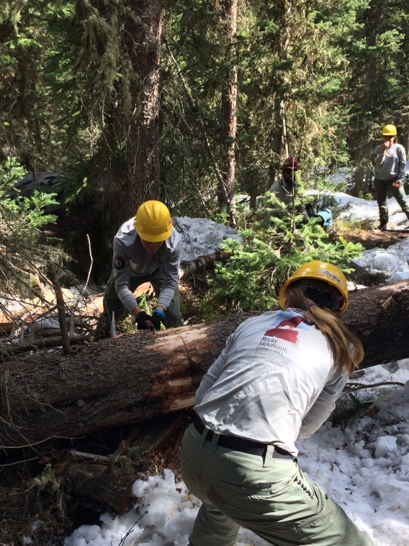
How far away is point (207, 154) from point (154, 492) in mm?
5368

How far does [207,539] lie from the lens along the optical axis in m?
2.64

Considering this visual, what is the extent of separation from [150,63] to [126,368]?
4.45 metres

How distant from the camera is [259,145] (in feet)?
33.3

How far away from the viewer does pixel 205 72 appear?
8.60 metres

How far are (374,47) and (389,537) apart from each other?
1540 centimetres

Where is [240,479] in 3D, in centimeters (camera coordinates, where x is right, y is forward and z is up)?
(17, 208, -95)

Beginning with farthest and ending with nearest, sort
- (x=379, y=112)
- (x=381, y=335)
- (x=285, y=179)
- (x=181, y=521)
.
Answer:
1. (x=379, y=112)
2. (x=285, y=179)
3. (x=381, y=335)
4. (x=181, y=521)

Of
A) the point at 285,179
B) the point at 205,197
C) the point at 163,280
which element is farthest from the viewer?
the point at 205,197

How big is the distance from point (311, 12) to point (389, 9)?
1079 centimetres

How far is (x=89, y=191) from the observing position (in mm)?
9292

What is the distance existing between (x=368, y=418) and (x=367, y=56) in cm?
1425

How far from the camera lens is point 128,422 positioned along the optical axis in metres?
3.77

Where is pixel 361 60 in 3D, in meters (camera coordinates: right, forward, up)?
(5.50, 16.79, 7.47)

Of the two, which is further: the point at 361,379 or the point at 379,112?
the point at 379,112

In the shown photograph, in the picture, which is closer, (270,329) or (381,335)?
(270,329)

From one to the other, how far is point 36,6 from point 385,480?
21.6 ft

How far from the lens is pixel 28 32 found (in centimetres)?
886

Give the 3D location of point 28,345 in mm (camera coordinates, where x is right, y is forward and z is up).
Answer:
(-1548, 3936, -641)

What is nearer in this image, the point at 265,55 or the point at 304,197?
the point at 304,197

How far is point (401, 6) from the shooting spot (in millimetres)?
18476

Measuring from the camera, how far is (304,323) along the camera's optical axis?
240cm

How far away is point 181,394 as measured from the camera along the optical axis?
153 inches
